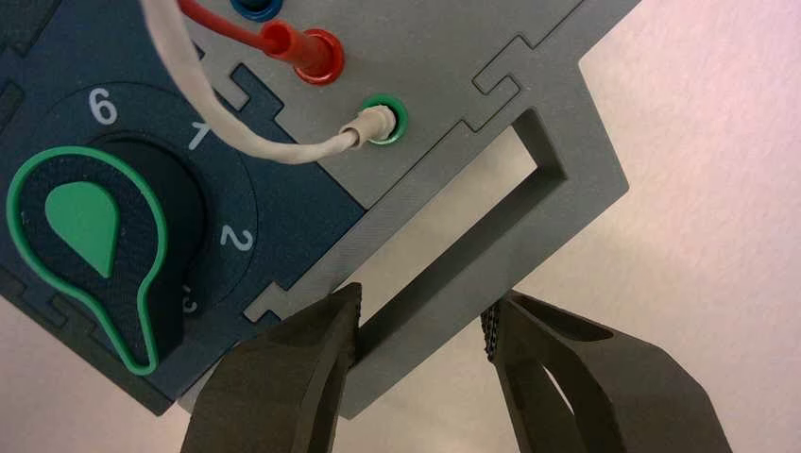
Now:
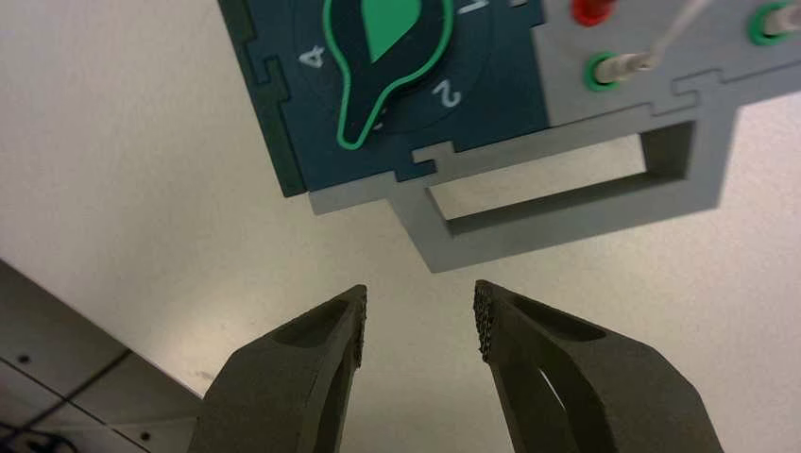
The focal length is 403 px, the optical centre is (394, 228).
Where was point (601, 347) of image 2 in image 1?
on the gripper
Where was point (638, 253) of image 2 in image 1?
hidden
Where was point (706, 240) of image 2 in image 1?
[608, 296]
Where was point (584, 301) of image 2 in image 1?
[482, 375]
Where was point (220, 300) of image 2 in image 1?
[95, 408]
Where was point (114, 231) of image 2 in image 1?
out of view
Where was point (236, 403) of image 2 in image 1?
on the gripper
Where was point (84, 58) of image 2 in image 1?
out of view
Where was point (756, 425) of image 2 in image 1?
out of view
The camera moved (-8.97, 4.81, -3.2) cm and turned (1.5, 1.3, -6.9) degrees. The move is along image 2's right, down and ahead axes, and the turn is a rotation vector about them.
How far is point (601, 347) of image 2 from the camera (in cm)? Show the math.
Same point in image 1: it moves with the camera, so can't triangulate
Estimated depth: about 8.3 cm
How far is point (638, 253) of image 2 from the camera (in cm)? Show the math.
Same point in image 1: hidden, so can't triangulate
Estimated depth: about 25.1 cm
